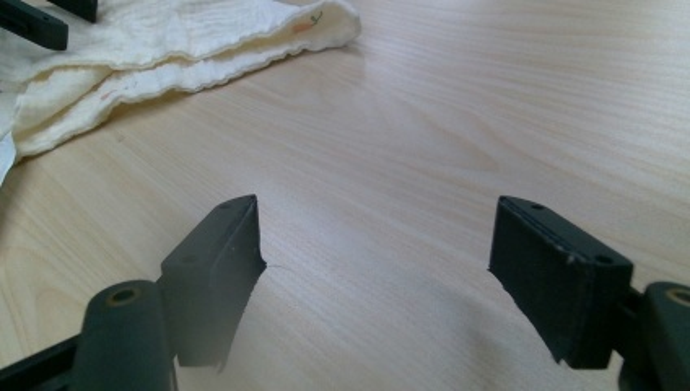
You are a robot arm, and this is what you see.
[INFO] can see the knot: no
[INFO] cloth (x, y): column 187, row 41
[INFO] further back: the spot at column 458, row 214 or the spot at column 389, row 149: the spot at column 389, row 149
